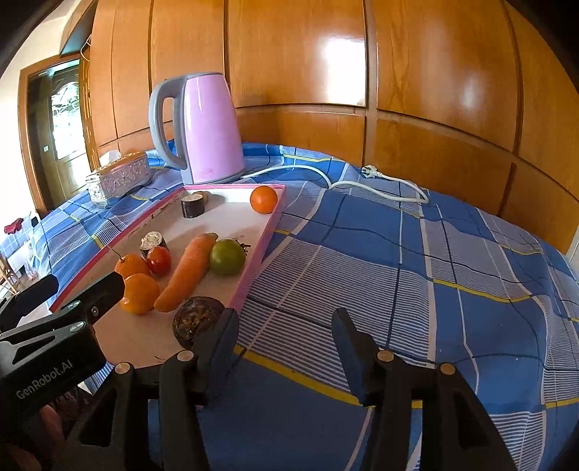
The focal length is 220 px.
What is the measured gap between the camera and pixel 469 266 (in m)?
0.221

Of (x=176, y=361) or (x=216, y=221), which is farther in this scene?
(x=216, y=221)

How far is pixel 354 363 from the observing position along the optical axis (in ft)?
0.247

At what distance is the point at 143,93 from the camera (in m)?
0.578

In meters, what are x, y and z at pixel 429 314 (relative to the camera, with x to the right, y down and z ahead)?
(0.134, 0.057, 0.169)

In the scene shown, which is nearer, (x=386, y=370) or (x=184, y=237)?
(x=386, y=370)

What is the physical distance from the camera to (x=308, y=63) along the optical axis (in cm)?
38.0

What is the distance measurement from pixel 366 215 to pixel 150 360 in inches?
12.27

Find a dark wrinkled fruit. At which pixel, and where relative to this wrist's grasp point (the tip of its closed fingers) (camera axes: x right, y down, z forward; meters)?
[197,319], offset (-0.059, 0.008, 0.007)

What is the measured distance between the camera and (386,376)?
0.062 metres

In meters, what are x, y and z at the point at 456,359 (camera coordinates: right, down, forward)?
(0.138, 0.086, 0.123)

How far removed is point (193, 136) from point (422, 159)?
19.25 inches

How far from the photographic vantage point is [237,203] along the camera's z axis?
1.122ft

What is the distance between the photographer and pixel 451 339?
0.142m

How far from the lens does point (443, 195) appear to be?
38.9 cm

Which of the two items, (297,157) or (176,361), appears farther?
(297,157)

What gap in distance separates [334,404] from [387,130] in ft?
1.686

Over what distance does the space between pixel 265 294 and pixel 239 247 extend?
4.9 cm

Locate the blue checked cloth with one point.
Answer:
[416, 272]
